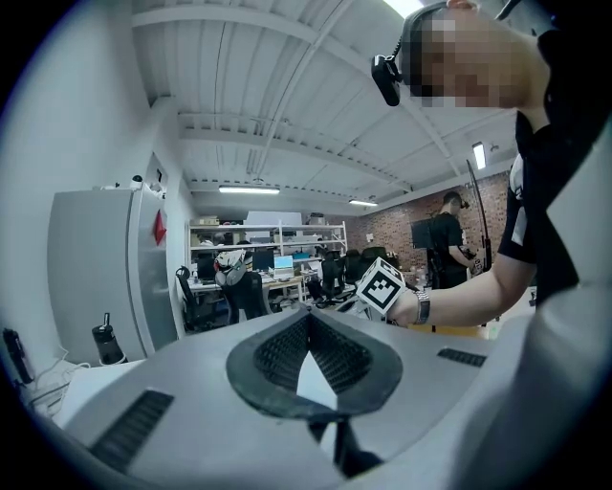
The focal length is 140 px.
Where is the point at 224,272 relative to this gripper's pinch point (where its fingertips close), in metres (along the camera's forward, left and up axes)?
(1.087, 0.760, -0.241)

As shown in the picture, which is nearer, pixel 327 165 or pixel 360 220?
pixel 327 165

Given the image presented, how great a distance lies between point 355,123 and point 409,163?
1.76m

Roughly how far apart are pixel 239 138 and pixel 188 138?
0.69m

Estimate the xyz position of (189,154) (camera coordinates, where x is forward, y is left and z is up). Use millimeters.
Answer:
(1810, 1953, 1429)

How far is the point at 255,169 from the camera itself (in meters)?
2.66

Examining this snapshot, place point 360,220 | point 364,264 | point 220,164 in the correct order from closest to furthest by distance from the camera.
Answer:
point 364,264 → point 220,164 → point 360,220

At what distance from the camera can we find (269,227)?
10.581 feet

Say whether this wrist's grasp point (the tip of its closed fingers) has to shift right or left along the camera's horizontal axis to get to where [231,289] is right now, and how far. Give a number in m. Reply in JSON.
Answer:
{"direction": "left", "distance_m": 0.765}

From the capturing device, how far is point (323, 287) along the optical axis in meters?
2.55

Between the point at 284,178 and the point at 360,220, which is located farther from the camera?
the point at 360,220

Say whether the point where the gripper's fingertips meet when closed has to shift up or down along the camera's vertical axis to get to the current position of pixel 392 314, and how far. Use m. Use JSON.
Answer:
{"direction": "down", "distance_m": 0.090}

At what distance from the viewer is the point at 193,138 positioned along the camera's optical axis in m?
1.35

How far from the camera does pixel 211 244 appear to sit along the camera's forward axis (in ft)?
8.70

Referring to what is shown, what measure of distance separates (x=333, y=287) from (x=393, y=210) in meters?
3.54

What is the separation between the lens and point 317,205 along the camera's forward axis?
168.74 inches

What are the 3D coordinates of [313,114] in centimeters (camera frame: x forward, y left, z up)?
(152.1, -8.2, 162.6)

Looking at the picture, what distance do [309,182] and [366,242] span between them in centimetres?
321.9

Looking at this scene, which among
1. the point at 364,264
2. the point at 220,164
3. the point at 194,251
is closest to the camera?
the point at 364,264

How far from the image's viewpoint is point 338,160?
2.42 m

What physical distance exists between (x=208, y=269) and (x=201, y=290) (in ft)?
1.65

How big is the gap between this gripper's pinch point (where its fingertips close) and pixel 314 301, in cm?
309.5

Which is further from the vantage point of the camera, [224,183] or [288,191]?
[288,191]

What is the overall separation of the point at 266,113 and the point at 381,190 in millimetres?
3887

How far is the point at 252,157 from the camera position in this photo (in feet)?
7.46

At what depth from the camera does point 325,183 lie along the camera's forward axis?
3548 millimetres

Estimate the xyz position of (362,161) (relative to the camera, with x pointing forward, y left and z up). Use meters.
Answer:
(2.624, -1.139, 1.604)
